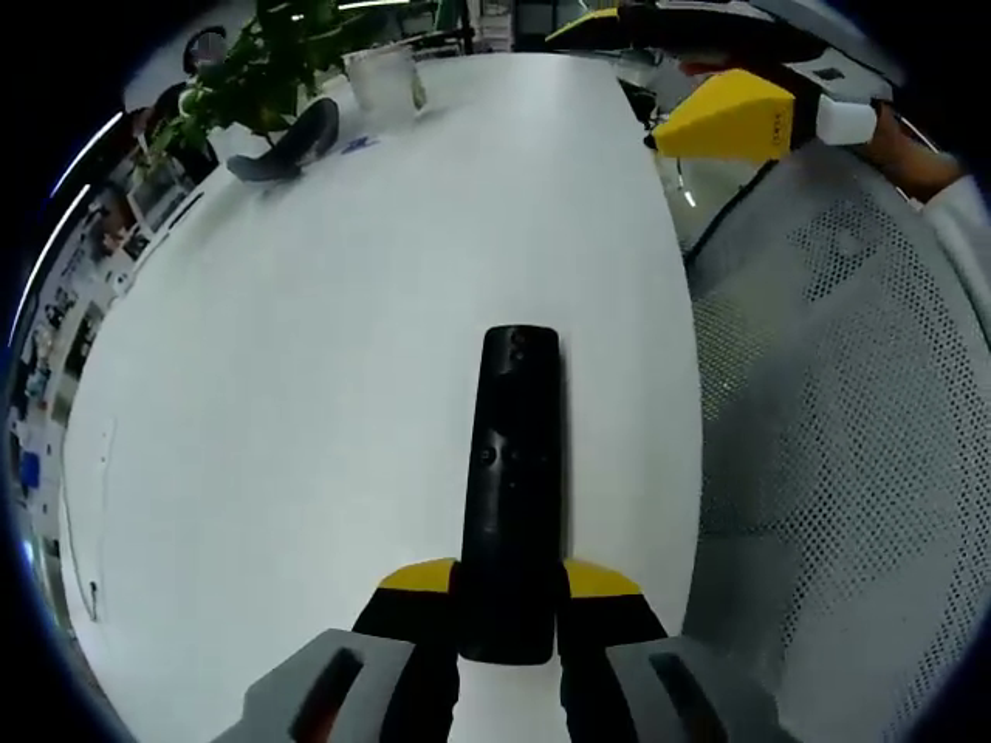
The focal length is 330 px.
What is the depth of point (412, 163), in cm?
26.6
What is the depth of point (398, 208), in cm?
23.2
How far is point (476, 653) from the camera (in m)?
0.092
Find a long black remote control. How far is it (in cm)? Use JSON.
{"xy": [507, 576], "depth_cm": 10.0}
